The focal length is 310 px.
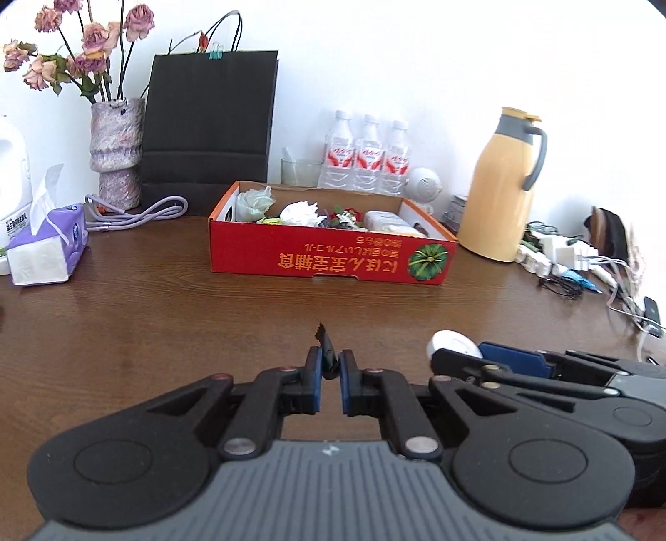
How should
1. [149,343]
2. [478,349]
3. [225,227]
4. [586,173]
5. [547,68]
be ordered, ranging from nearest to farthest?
[478,349], [149,343], [225,227], [547,68], [586,173]

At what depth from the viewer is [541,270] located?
1.739ft

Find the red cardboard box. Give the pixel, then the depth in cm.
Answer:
(333, 260), 38.6 cm

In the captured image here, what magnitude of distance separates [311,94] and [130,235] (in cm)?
45.1

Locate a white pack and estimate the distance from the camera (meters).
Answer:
[385, 219], 0.523 meters

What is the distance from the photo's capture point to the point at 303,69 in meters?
0.541

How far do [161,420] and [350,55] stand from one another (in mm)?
701

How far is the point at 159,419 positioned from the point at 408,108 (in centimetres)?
72.1

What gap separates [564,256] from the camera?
559 millimetres

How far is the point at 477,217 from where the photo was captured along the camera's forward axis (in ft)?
1.833

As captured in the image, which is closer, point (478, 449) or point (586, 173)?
point (478, 449)

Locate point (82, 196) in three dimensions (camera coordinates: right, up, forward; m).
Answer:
(-0.619, 0.206, 0.566)

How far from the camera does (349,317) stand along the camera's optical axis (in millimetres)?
334

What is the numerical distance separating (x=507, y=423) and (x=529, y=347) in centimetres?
33.3

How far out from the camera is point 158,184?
1.687 feet

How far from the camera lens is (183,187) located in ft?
1.728

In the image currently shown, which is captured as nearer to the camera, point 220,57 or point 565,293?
point 220,57

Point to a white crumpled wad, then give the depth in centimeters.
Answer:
(302,212), 47.1 centimeters

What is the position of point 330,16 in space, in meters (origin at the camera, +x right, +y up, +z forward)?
(-0.004, 0.557, 0.484)

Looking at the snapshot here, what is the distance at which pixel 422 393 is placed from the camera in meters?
0.092

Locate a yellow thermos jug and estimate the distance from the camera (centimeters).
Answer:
[502,187], 50.7 centimeters

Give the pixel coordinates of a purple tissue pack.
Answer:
(46,250)

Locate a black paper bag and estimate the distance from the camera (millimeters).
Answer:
(208, 129), 485 millimeters
